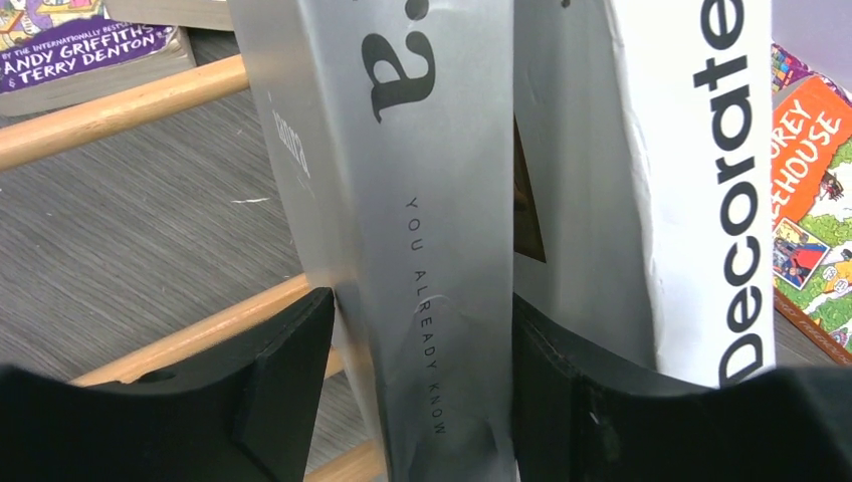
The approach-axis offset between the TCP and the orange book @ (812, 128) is 18.3 cm.
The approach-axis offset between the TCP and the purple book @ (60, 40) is 21.7 cm.
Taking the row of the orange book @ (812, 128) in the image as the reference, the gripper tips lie below it.
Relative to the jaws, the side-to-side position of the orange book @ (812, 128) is 28.7 cm to the right.
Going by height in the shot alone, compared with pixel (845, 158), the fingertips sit lower.
